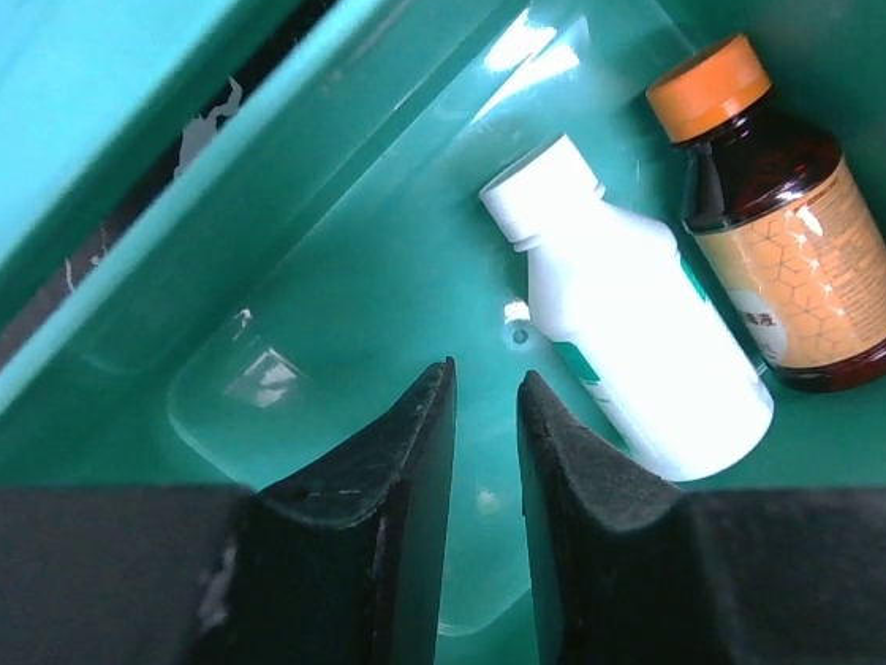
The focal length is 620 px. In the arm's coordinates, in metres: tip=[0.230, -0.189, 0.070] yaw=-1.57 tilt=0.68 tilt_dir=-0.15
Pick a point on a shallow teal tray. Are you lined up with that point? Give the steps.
Shallow teal tray: at (325, 255)
Spot straight below the gripper: (468, 330)
Error right in the picture: about -0.043 m
Error up in the picture: about 0.024 m
Picture right, in the arm's axes = (cos(yaw), sin(yaw)) = (cos(-1.57), sin(-1.57)) = (0.001, -1.000)
Picture up, in the arm's axes = (-sin(yaw), cos(yaw)) = (1.000, 0.001)
Move = error right * picture right + error up * picture up = -0.043 * (0.001, -1.000) + 0.024 * (1.000, 0.001) = (0.024, 0.043) m
New position = tip + move = (0.230, -0.189) + (0.024, 0.043) = (0.254, -0.146) m
Length of the move = sqrt(0.024^2 + 0.043^2) = 0.049 m
Lined up (within 0.02 m)? 0.049 >= 0.02, so no
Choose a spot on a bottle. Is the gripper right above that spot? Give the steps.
Bottle: at (779, 219)
Spot straight below the gripper: (468, 330)
Error right in the picture: about 0.075 m
Error up in the picture: about 0.039 m
Picture right, in the arm's axes = (cos(yaw), sin(yaw)) = (cos(-1.57), sin(-1.57)) = (0.001, -1.000)
Picture up, in the arm's axes = (-sin(yaw), cos(yaw)) = (1.000, 0.001)
Move = error right * picture right + error up * picture up = 0.075 * (0.001, -1.000) + 0.039 * (1.000, 0.001) = (0.039, -0.075) m
New position = tip + move = (0.230, -0.189) + (0.039, -0.075) = (0.269, -0.264) m
Length of the move = sqrt(0.039^2 + (-0.075)^2) = 0.085 m
Lined up (within 0.02 m)? 0.085 >= 0.02, so no
